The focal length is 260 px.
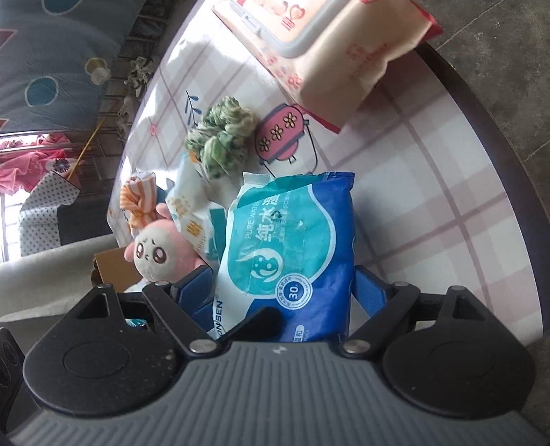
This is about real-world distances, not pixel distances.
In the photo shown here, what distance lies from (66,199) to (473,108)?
1586 millimetres

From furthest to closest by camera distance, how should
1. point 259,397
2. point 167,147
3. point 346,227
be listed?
point 167,147
point 346,227
point 259,397

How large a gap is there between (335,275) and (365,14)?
0.150 m

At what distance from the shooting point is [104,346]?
0.050 m

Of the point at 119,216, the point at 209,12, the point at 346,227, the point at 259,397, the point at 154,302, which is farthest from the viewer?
the point at 119,216

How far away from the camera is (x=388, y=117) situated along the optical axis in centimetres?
16.5

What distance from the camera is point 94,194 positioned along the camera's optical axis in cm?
156.4

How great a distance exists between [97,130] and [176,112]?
1645mm

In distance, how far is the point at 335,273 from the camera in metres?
0.123

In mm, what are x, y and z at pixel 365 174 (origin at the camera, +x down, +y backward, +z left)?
(-37, -188, -68)

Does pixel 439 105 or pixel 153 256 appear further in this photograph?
pixel 153 256

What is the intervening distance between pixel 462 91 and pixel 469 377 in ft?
0.564

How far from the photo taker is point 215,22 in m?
0.249

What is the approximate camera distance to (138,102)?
4.411 ft

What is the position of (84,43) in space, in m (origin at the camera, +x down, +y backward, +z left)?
(-0.877, -0.798, 0.964)

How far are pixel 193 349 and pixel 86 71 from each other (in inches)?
62.87

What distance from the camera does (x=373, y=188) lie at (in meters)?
0.186

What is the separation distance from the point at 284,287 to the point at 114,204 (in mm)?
641

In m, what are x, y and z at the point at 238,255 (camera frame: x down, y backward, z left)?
(0.018, -0.139, 0.020)

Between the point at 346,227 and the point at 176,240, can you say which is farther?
the point at 176,240

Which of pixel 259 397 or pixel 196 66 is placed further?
pixel 196 66

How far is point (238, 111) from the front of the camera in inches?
8.91

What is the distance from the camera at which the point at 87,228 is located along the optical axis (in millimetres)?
1108
